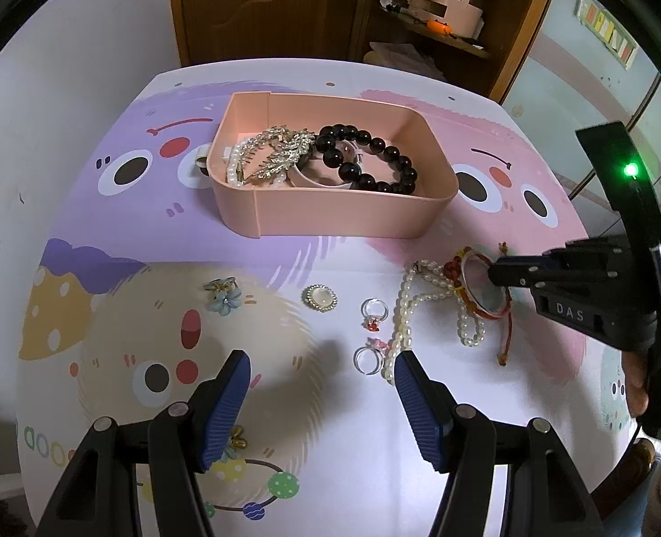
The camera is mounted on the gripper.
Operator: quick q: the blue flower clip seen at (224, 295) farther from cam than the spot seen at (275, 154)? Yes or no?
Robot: No
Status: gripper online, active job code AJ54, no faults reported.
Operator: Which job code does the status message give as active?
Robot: Job code AJ54
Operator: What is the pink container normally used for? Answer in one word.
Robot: Storage
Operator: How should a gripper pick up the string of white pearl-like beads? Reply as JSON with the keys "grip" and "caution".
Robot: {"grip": "pinch a section of the strand gently and lift slowly", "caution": "avoid pulling hard, as the strand could snag or break"}
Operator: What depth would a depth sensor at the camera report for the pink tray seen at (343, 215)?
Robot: 179mm
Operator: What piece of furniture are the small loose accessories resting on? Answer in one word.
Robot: Table
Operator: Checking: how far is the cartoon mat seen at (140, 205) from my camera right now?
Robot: 194mm
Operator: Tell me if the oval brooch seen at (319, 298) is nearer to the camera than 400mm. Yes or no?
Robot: Yes
